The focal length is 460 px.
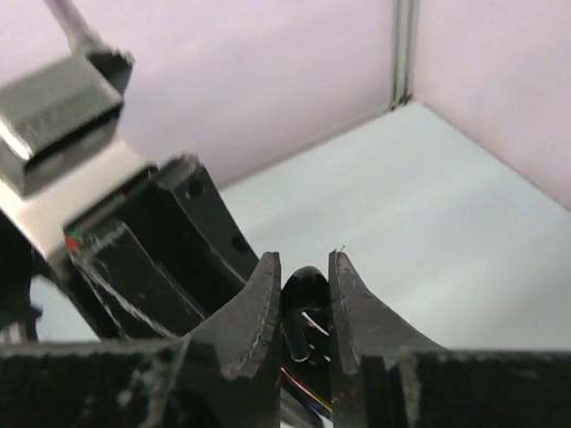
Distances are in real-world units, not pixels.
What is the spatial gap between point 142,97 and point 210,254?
518mm

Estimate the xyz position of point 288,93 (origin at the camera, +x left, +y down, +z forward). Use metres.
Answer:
(-0.006, -0.201, 0.771)

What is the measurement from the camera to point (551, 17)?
0.538 m

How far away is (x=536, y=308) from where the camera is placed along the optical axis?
543mm

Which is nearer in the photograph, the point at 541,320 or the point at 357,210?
the point at 541,320

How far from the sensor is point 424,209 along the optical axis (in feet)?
2.190

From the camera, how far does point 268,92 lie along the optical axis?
0.755 meters

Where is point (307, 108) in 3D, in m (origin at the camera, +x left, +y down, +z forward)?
(-0.040, -0.185, 0.812)

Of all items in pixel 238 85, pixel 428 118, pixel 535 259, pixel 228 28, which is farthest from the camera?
pixel 428 118

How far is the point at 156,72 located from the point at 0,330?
45.6cm

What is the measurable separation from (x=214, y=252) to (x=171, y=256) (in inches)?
0.76

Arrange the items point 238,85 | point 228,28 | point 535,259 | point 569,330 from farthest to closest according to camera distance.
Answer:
point 238,85 → point 228,28 → point 535,259 → point 569,330

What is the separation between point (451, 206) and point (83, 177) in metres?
0.577

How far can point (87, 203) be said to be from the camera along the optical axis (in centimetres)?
18.8

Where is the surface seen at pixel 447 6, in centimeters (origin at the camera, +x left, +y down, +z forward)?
(-24.6, -31.5, 68.3)

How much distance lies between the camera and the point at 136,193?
0.633ft

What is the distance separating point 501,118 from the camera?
2.231 feet

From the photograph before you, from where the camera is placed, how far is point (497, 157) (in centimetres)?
71.9

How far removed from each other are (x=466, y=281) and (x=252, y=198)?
1.105 ft

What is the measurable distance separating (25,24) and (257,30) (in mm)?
294

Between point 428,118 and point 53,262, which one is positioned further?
point 428,118

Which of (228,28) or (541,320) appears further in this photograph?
(228,28)

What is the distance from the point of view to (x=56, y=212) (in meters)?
0.182
